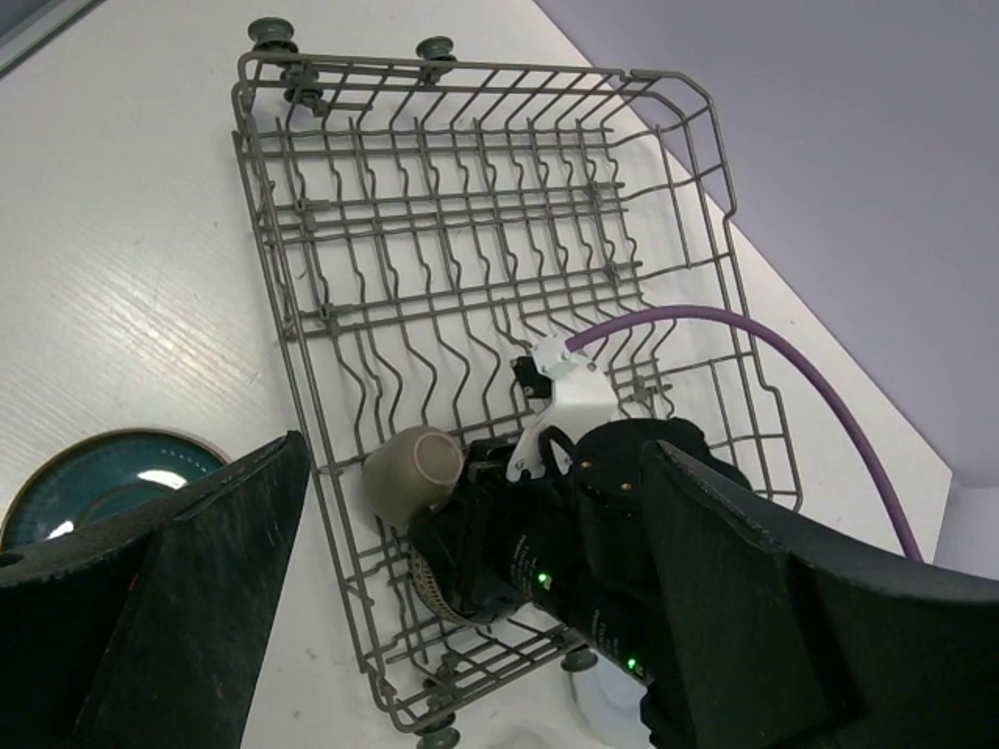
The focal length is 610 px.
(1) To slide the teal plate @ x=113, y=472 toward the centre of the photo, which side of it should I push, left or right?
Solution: Left.
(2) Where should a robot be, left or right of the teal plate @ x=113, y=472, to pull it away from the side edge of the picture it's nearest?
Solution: Right.
